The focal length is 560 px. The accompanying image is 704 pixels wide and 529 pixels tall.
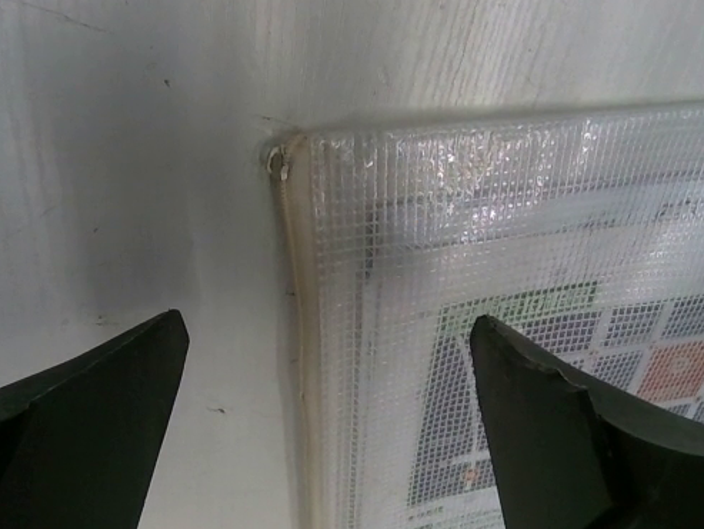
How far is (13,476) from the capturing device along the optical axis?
74 mm

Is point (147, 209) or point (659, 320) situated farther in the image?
point (659, 320)

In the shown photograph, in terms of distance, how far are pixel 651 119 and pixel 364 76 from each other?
3.56 inches

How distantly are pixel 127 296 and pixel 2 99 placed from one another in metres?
0.058

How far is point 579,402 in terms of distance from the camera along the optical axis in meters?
0.086

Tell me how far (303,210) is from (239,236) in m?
0.019

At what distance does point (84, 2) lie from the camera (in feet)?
0.376

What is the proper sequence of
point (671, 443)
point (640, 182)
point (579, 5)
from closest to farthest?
1. point (671, 443)
2. point (579, 5)
3. point (640, 182)

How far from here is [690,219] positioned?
19.1cm

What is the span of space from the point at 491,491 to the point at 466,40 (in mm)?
195

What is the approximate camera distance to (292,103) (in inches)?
5.38

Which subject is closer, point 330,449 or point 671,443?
point 671,443

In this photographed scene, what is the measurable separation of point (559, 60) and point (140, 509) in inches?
5.90

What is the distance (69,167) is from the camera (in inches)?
5.18

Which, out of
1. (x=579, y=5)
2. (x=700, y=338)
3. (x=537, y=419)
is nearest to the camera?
(x=537, y=419)

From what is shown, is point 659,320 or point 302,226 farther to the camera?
point 659,320

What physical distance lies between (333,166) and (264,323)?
0.054 m

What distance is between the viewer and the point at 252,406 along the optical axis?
18.7 centimetres

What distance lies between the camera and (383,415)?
20.3 cm

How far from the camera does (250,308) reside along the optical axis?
0.166 m

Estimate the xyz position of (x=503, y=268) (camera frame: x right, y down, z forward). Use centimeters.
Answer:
(4.9, 0.1, 18.0)

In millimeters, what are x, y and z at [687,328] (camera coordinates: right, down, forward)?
(134, 25, 222)

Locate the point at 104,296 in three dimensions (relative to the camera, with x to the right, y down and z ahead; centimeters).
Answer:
(-6.8, 0.9, 15.2)
